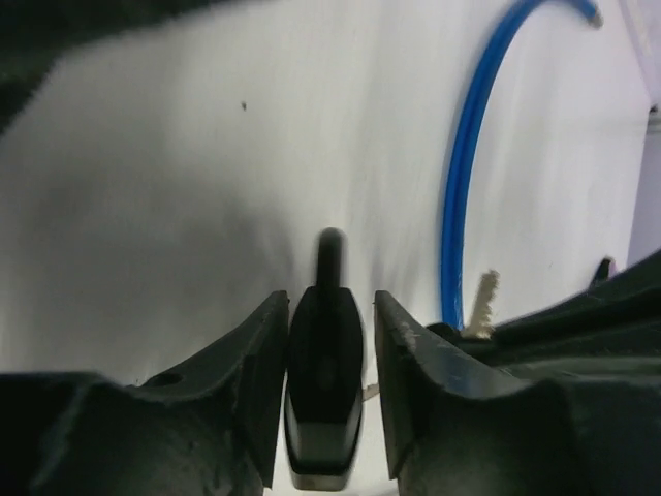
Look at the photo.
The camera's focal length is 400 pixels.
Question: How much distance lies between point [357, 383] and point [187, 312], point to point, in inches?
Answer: Approximately 2.5 in

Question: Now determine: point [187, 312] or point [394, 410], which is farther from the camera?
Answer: Point [187, 312]

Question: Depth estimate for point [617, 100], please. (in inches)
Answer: Approximately 20.9 in

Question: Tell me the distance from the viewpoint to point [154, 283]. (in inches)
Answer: Approximately 5.1 in

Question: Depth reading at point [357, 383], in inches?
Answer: Approximately 4.9 in

